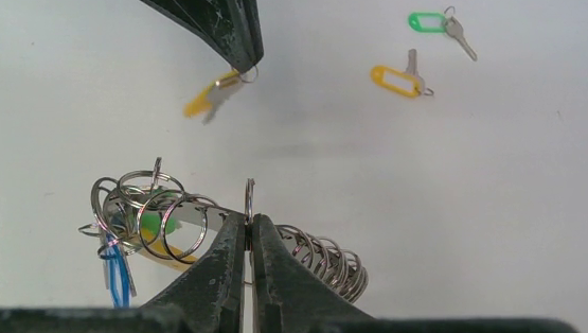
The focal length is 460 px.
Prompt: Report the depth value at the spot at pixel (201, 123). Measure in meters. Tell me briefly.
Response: The estimated depth of the spot at pixel (201, 123) from the camera is 0.34 m.

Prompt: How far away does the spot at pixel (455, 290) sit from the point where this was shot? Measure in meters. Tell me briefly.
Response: Relative to the camera, the spot at pixel (455, 290) sits at a depth of 0.36 m.

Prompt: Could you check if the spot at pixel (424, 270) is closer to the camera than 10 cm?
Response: no

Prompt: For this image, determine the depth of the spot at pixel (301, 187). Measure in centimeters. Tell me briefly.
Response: Measured from the camera, the spot at pixel (301, 187) is 35 cm away.

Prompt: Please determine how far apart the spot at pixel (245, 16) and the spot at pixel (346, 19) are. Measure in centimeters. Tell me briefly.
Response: Straight-line distance, the spot at pixel (245, 16) to the spot at pixel (346, 19): 25 cm.

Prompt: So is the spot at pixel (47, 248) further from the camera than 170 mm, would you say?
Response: yes

